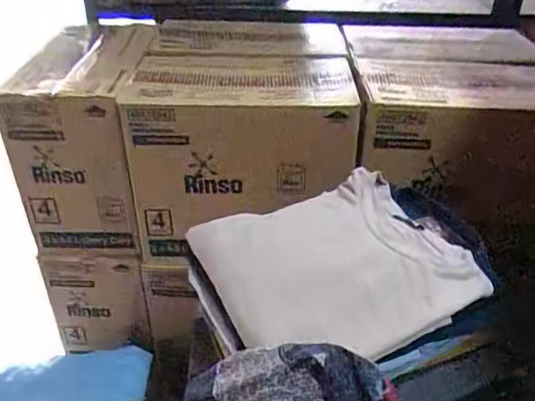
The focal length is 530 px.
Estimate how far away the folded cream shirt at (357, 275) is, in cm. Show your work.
Opposite edges: (237, 335), (470, 251)
Actual span ≈ 30.9 cm
Span in pixels = √((470 - 237)² + (335 - 251)²) = 248 px
Distance from the camera = focal length · actual span / span in pixels = 530 · 30.9 / 248 = 66.0 cm
